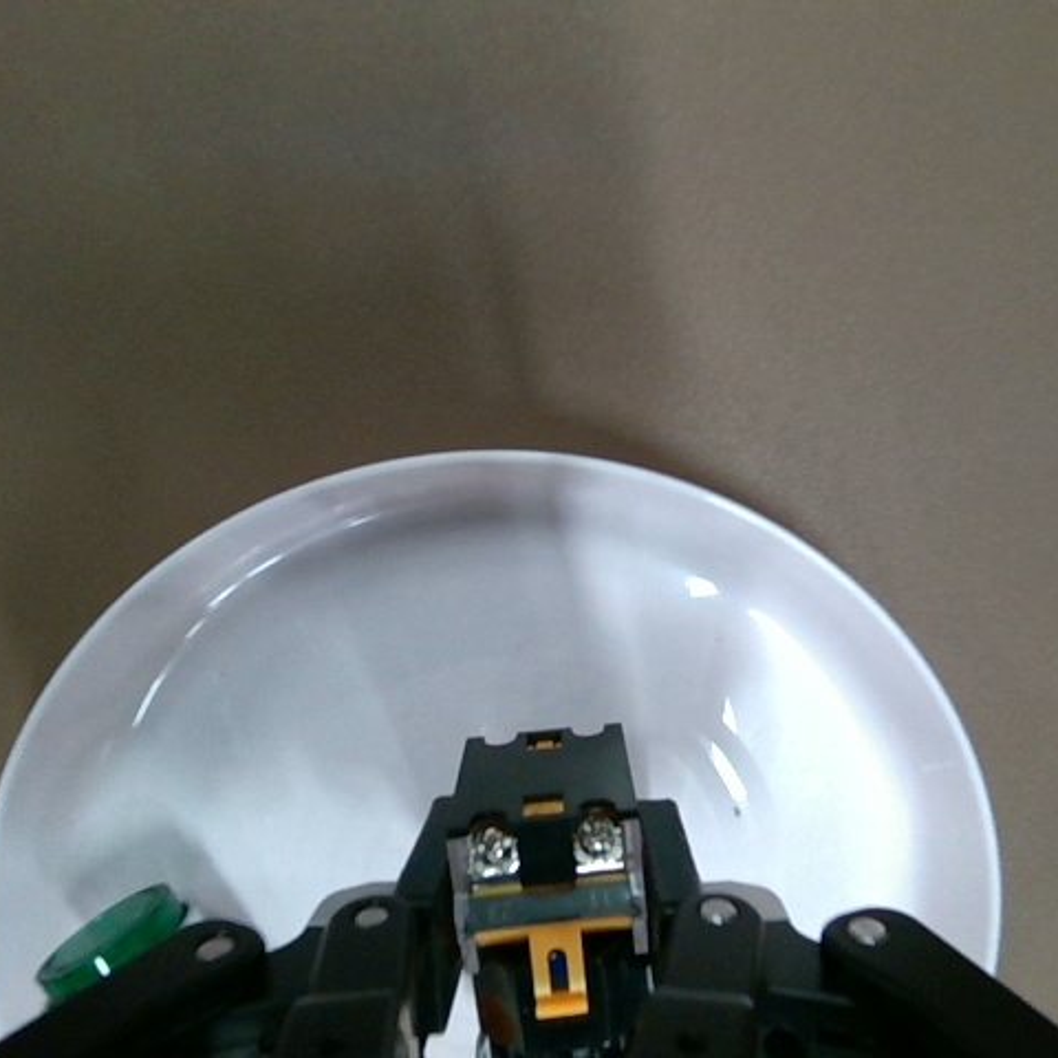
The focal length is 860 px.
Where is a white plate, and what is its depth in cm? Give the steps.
Pixel: (243, 743)
Edge pixels: (9, 758), (944, 696)
Size in pixels = √((944 - 9)² + (758 - 696)²) = 937 px
Real size ≈ 16.2 cm
Distance from the camera = focal length × real size / size in pixels = 860 × 16.2 / 937 = 14.9 cm
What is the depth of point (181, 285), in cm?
14.9
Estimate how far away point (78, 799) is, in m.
0.153
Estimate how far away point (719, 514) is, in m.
0.146
